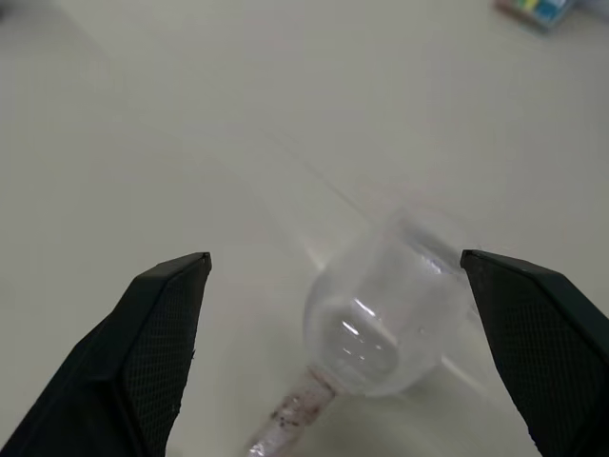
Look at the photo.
From the camera's viewpoint, the farther of the surface at column 335, row 343 and the surface at column 489, row 333 is the surface at column 335, row 343.
From the viewpoint of this photo, the surface at column 526, row 391 is 0.075 m away.
The camera sees the surface at column 144, row 339 at a depth of 0.064 m.
A straight line from the surface at column 335, row 343 to the surface at column 146, row 363 would be 0.144 m long.
Measured from the camera, the surface at column 146, row 363 is 0.064 m away.
The camera sees the surface at column 589, row 366 at a depth of 0.060 m.
The surface at column 136, row 324 is at a depth of 0.064 m.
